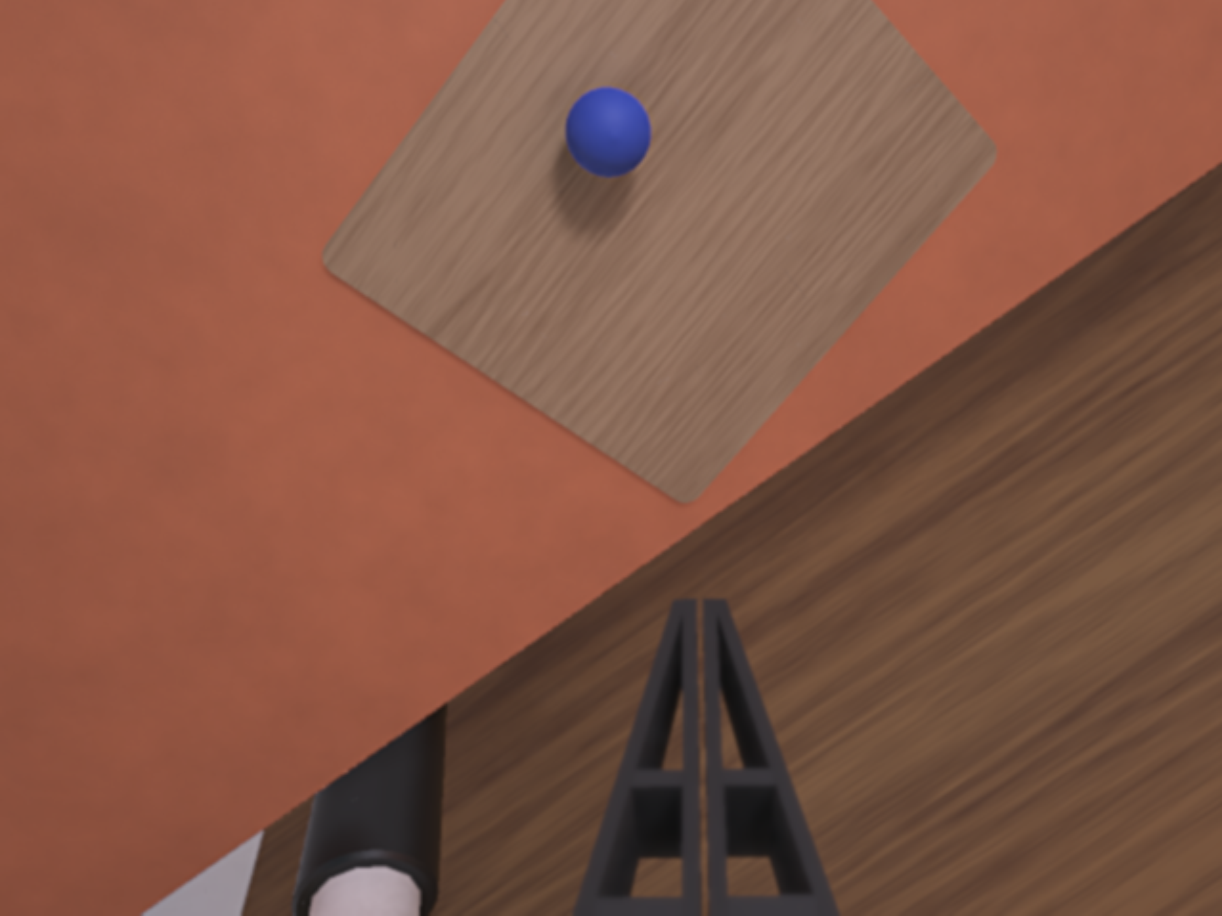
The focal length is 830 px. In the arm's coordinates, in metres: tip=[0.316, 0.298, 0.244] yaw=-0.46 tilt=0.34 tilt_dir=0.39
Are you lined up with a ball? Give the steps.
Ball: at (609, 132)
Where the gripper would land: (546, 219)
Gap right in the picture ≈ 0.028 m
Gap up in the picture ≈ 0.044 m
Picture right, in the arm's axes = (cos(yaw), sin(yaw)) = (cos(-0.46), sin(-0.46)) = (0.896, -0.444)
Picture up, in the arm's axes = (-sin(yaw), cos(yaw)) = (0.444, 0.896)
Move = gap right × picture right + gap up × picture up = 0.028 × (0.896, -0.444) + 0.044 × (0.444, 0.896) = (0.045, 0.027) m
Target = tip + move = (0.316, 0.298) + (0.045, 0.027) = (0.361, 0.325) m
Distance to move = √(0.045² + 0.027²) = 0.052 m
Lined up (within 0.02 m)? 0.052 ≥ 0.02, so no
